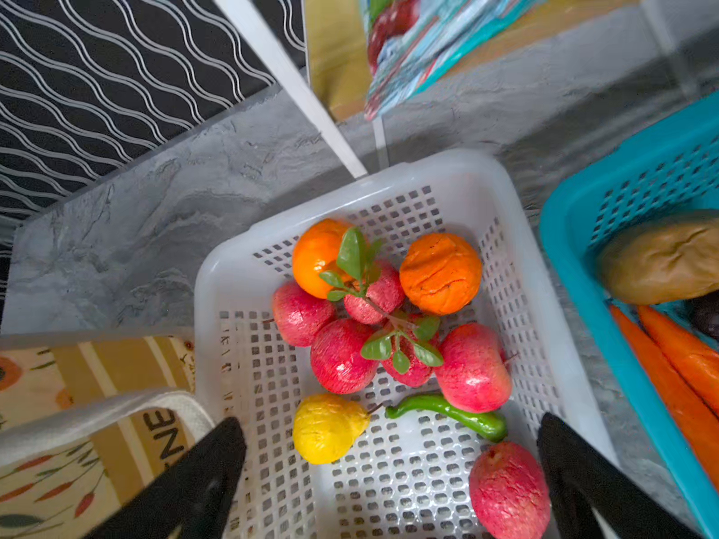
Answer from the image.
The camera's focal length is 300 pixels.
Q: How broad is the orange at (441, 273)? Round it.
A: about 6 centimeters
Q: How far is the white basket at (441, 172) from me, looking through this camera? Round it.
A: about 21 centimeters
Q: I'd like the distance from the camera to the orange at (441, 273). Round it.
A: about 24 centimeters
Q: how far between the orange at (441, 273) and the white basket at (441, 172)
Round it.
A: about 7 centimeters
